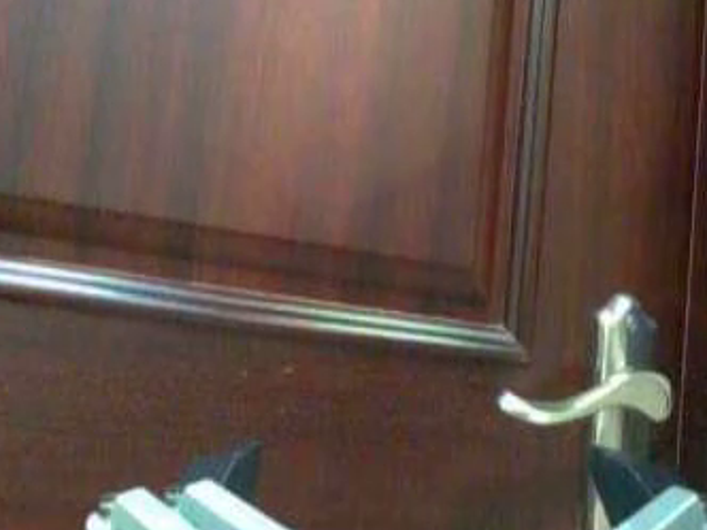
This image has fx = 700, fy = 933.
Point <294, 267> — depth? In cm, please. 43.3 centimetres
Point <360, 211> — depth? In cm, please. 43.9 centimetres
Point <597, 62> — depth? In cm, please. 46.1 centimetres
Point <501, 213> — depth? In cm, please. 45.1 centimetres
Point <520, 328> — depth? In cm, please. 44.9 centimetres
